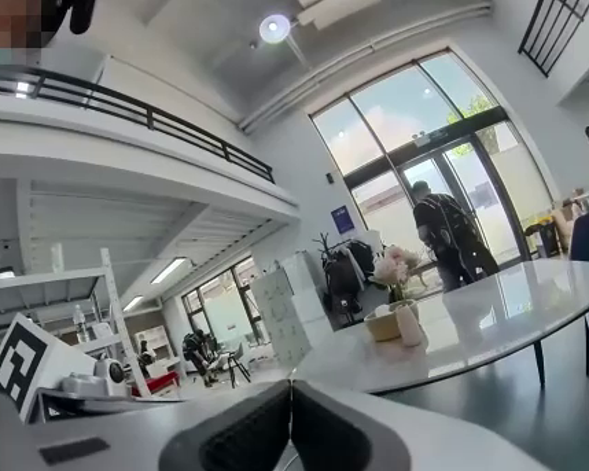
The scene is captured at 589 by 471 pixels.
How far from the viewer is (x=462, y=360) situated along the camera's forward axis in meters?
0.361

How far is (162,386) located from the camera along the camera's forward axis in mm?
2503

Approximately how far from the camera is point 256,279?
13.523 feet

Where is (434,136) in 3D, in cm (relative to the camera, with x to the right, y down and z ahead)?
(264.7, -200.1, 352.1)

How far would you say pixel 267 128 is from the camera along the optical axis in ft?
15.800

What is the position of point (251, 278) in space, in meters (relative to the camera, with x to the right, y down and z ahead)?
(-1.042, 1.020, 4.910)

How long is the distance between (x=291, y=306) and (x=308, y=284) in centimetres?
57.5

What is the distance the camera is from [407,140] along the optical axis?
12.504 feet

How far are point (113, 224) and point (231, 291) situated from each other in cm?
338.5

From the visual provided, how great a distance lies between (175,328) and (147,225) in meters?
3.904

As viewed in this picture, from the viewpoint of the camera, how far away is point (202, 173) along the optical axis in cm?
234.4

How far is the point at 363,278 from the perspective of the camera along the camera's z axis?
10.638 ft

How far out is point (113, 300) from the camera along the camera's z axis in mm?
988

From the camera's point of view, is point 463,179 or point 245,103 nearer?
point 463,179

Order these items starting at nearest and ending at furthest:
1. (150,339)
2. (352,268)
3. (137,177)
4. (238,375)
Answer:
(137,177) < (352,268) < (238,375) < (150,339)

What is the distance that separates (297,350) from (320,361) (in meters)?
3.297

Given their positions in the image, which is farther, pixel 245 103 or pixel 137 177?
pixel 245 103

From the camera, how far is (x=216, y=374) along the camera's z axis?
13.264 ft

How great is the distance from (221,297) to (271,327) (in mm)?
1994

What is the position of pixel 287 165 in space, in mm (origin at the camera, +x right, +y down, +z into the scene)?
(-143, -1514, 4490)

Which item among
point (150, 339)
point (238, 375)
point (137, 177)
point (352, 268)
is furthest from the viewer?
point (150, 339)

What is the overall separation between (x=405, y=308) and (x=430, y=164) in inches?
162.21

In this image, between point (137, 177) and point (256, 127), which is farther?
point (256, 127)
